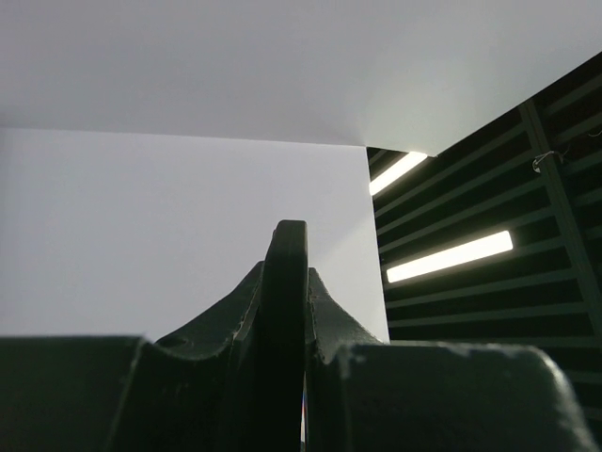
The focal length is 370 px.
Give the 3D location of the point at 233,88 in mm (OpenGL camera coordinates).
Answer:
(-138, 299, -782)

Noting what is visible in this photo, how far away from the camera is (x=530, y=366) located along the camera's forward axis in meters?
0.032

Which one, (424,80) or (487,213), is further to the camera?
(487,213)

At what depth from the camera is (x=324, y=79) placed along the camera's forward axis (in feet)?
2.570

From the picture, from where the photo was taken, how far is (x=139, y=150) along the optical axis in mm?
898

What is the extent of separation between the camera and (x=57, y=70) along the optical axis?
670mm

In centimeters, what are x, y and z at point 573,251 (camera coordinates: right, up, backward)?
(132.9, -10.4, -177.1)

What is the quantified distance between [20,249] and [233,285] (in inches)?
17.62

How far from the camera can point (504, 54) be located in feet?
2.518

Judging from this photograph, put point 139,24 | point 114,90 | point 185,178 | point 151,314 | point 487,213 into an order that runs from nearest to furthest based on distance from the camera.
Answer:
point 139,24 < point 114,90 < point 151,314 < point 185,178 < point 487,213

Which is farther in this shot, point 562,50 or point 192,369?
point 562,50

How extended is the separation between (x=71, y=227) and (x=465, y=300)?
7.563 ft

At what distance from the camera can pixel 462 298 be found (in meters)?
2.420

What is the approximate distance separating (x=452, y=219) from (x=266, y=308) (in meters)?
2.568

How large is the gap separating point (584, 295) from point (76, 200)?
2.092 m

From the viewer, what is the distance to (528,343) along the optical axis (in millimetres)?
2010

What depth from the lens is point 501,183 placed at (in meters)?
2.146

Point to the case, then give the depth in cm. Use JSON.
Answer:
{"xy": [290, 247], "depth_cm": 12.0}
